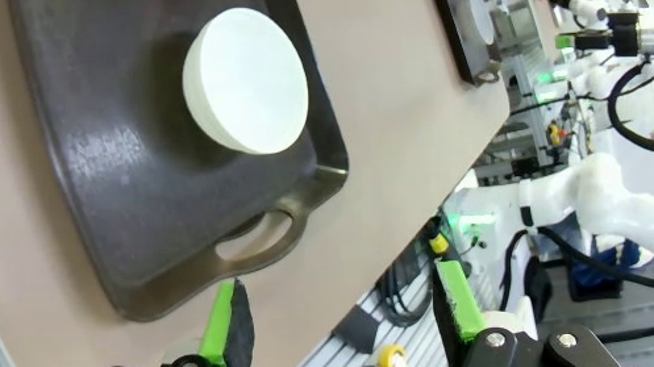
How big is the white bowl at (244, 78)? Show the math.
Real size ≈ 11.2 cm
Edge pixels: (245, 8), (245, 153)
Apparent size = 153 − 8 = 145 px
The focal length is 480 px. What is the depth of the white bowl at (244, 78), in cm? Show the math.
Distance from the camera = focal length × real size / apparent size = 480 × 11.2 / 145 = 37.1 cm
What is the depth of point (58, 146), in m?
0.282
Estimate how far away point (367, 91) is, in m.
0.642
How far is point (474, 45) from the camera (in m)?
0.987
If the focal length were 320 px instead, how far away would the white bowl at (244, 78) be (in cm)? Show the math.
Distance from the camera = focal length × real size / apparent size = 320 × 11.2 / 145 = 24.7 cm
